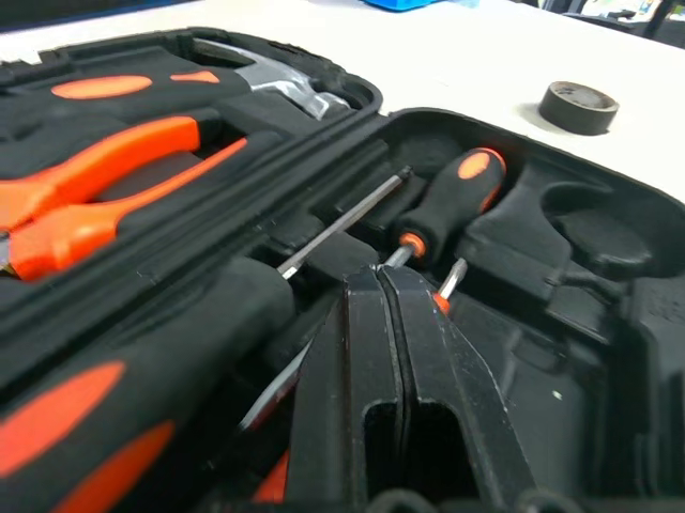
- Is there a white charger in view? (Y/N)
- N
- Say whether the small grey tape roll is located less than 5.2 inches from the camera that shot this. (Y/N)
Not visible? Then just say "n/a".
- N
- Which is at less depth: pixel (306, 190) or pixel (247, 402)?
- pixel (247, 402)
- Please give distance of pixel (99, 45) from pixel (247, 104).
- 3.4 inches
